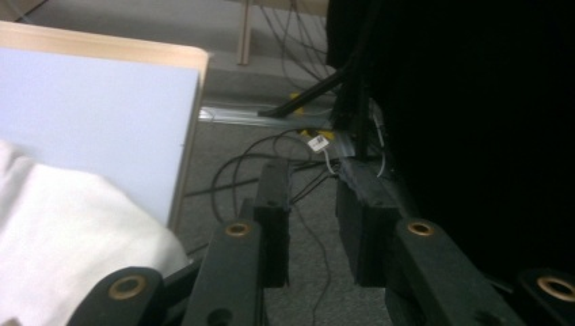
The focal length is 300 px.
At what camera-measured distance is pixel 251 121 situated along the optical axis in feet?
4.432

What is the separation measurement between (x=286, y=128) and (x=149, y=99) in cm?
109.6

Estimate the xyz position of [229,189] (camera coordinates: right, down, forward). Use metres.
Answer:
(-0.213, 0.094, 1.106)

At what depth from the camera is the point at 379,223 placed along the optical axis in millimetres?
72

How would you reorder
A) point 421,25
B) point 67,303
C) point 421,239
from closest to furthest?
1. point 421,239
2. point 67,303
3. point 421,25

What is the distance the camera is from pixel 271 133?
4.391ft

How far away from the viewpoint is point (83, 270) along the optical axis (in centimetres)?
16.1

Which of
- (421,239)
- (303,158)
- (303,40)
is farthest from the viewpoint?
(303,40)

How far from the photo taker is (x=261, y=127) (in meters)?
1.363

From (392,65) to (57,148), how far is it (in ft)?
3.748

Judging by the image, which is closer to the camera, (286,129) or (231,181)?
(231,181)

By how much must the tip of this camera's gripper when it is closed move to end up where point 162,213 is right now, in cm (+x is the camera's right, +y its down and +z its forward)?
(-9.5, 2.6, 9.1)

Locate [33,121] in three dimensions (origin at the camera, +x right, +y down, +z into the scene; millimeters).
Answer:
(-206, -35, 237)

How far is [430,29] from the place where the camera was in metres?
0.887

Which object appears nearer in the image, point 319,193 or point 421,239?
point 421,239

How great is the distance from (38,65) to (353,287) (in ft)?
2.997

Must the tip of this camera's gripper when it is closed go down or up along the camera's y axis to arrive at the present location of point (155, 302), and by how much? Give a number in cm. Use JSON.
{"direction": "down", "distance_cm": 1.9}

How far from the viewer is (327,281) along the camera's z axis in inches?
35.97

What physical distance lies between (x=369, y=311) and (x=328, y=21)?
113.4 centimetres

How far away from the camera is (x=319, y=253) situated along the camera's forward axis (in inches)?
38.36

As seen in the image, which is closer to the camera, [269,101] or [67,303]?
[67,303]

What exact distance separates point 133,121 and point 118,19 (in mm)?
1965

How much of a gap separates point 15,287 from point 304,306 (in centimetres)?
80.7

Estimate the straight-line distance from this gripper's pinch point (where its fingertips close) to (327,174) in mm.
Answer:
1123

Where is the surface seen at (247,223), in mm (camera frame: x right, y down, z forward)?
(-10, 15, 75)

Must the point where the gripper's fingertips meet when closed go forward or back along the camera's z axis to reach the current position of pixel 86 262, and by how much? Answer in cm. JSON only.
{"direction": "forward", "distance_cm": 5.2}

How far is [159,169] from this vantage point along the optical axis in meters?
0.228
